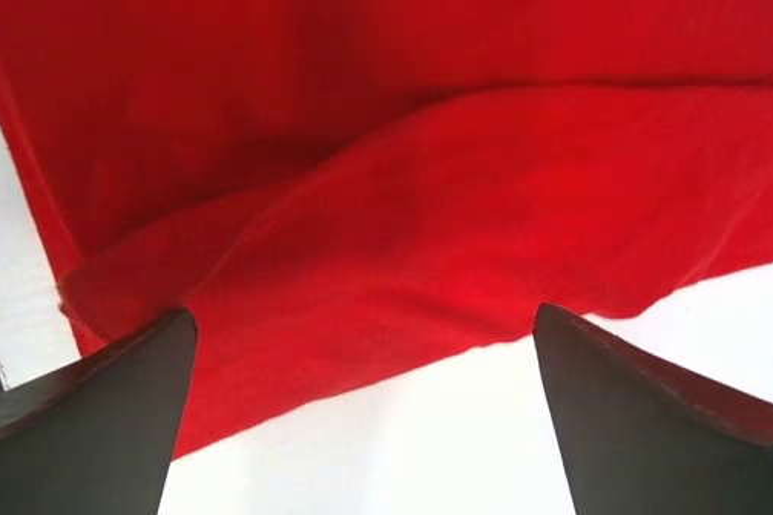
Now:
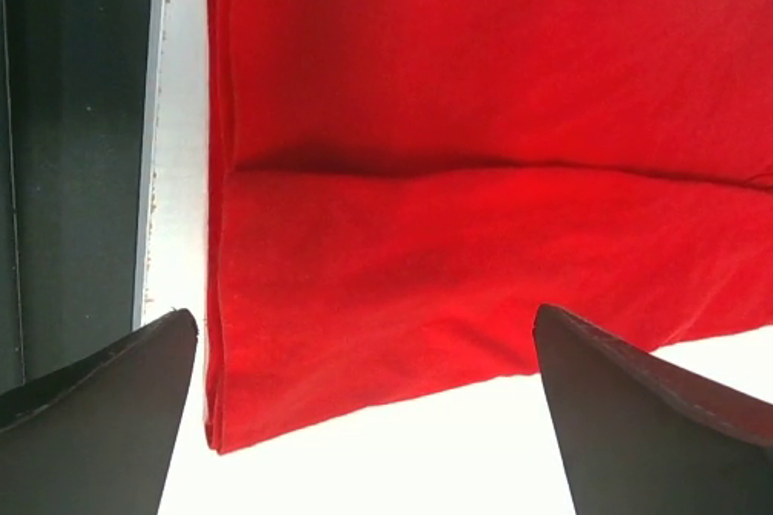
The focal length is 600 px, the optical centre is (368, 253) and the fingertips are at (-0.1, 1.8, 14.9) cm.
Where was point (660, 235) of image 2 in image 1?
[655, 158]
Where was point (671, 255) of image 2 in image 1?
[673, 181]
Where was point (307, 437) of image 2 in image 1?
[250, 441]
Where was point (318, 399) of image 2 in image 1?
[246, 405]
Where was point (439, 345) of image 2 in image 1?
[385, 322]
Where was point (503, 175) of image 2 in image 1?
[430, 114]
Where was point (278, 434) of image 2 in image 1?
[208, 443]
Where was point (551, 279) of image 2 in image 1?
[518, 230]
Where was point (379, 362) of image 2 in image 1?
[313, 355]
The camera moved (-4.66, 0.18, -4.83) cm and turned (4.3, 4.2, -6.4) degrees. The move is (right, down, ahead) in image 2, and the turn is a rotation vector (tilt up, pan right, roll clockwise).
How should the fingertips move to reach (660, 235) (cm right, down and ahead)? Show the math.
Match in image 1: (655, 158)
Lens distortion: small
Corrected for the turn = (655, 158) rotated by (-4.3, -4.2, 6.4) degrees = (607, 235)
Disparity in x = 607 − 660 = -53 px
Pixels from centre = 607 − 368 = 239 px
Depth = (focal length × move right − pixels from centre × move ahead) / disparity = (600 × (-4.66) − 239 × (-4.83)) / (-53) = (-2796 − (-1154.37)) / (-53) = -1641.63 / (-53) = 31.0 cm
Right of the camera = (x − centre x) × depth / focal length = (660 − 368) × 31.0 / 600 = 15.1 cm
Down from the camera = (y − centre y) × depth / focal length = (235 − 253) × 31.0 / 600 = -0.9 cm
From the fingertips = (right, down, depth) − fingertips = (15.1, -0.9, 31.0) − (-0.1, 1.8, 14.9) = (15.2, -2.7, 16.1) cm
Between the fingers? no
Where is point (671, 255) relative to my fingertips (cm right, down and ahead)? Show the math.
Match in image 1: (673, 181)
Lens distortion: small
Corrected for the turn = (673, 181) rotated by (-4.3, -4.2, 6.4) degrees = (622, 259)
Disparity in x = 622 − 671 = -49 px
Pixels from centre = 622 − 368 = 254 px
Depth = (focal length × move right − pixels from centre × move ahead) / disparity = (600 × (-4.66) − 254 × (-4.83)) / (-49) = (-2796 − (-1226.82)) / (-49) = -1569.18 / (-49) = 32.0 cm
Right of the camera = (x − centre x) × depth / focal length = (671 − 368) × 32.0 / 600 = 16.2 cm
Down from the camera = (y − centre y) × depth / focal length = (255 − 253) × 32.0 / 600 = 0.1 cm
From the fingertips = (right, down, depth) − fingertips = (16.2, 0.1, 32.0) − (-0.1, 1.8, 14.9) = (16.3, -1.7, 17.1) cm
Between the fingers? no
